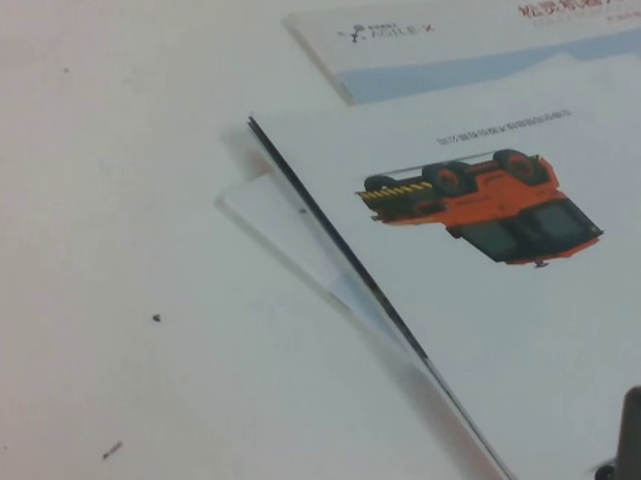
The range from the camera to pixel column 152, row 233 is 300 millimetres.
From the lens, pixel column 188, row 195 is about 315 millimetres away.
Along the camera's viewing axis, pixel column 198, row 209 is 310 millimetres out.
The range from the camera to pixel column 427, row 331 is 271 millimetres.
The estimated depth of pixel column 218, row 402 from the camera is 252 millimetres.
